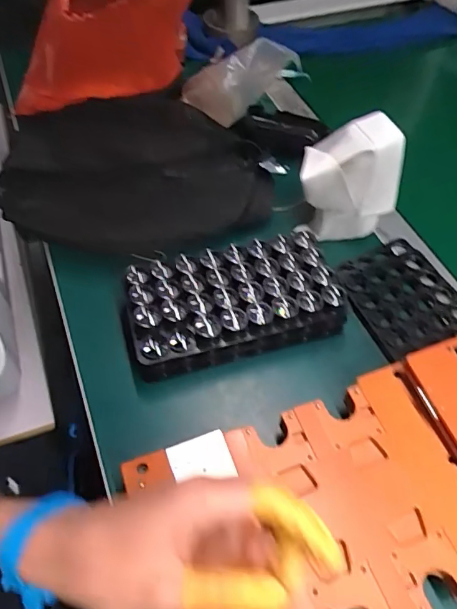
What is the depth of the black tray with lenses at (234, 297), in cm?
45.3
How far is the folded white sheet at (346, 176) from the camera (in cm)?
50.0
